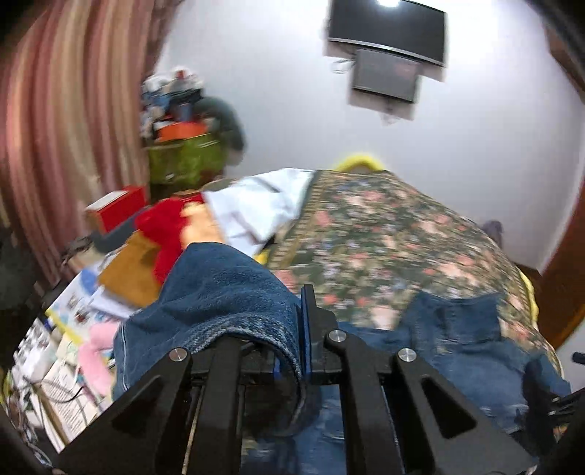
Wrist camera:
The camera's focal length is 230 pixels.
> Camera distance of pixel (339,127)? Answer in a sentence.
The camera's distance to pixel (339,127) comes out to 131.3 cm.
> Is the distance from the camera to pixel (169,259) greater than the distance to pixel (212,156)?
Nope
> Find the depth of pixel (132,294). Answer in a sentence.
The depth at pixel (132,294) is 40.7 cm.
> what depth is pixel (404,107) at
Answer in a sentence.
Relative to the camera, pixel (404,107) sits at a depth of 111.3 cm.
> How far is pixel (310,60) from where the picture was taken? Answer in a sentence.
Pixel (310,60) is at a depth of 111.1 cm.
